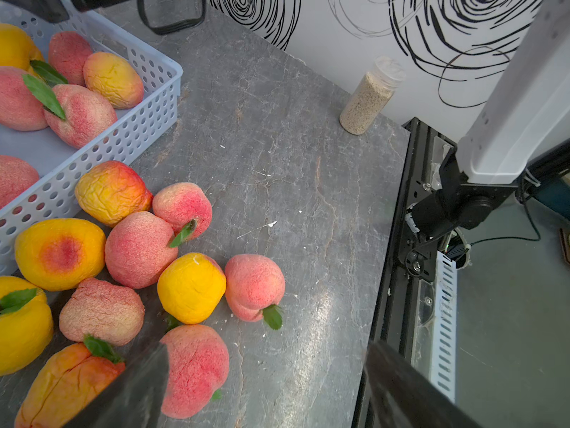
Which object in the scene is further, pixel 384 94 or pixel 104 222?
pixel 384 94

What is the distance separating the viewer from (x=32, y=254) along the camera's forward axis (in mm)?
192

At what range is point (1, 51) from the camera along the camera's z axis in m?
0.268

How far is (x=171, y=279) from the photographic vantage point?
0.219m

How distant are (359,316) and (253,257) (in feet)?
0.604

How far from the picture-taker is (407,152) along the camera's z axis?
1.872ft

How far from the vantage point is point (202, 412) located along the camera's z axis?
238mm

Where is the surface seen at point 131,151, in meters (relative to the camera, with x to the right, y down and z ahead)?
(-0.209, -0.080, 0.311)

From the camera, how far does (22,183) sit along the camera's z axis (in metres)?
0.224

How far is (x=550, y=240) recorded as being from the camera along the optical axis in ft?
1.925

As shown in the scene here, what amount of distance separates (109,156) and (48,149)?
0.102m

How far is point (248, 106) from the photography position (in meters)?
0.460

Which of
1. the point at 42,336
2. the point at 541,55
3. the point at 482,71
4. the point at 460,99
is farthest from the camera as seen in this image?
the point at 460,99

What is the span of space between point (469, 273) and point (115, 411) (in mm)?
547

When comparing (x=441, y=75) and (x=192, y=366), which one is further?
(x=441, y=75)

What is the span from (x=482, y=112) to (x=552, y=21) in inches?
3.67

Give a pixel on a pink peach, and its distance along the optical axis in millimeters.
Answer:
[195,370], 192 millimeters

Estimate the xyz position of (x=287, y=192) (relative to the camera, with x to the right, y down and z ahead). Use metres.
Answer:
(0.002, -0.033, 0.400)
